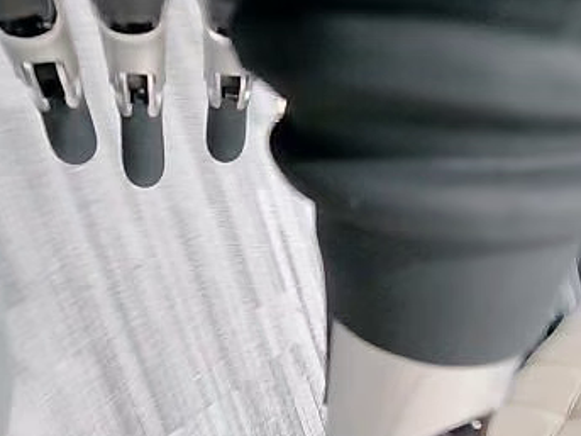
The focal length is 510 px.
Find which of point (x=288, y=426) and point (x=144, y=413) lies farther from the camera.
point (x=288, y=426)

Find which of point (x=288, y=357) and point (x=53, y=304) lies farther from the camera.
point (x=288, y=357)

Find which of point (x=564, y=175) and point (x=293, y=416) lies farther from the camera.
point (x=293, y=416)

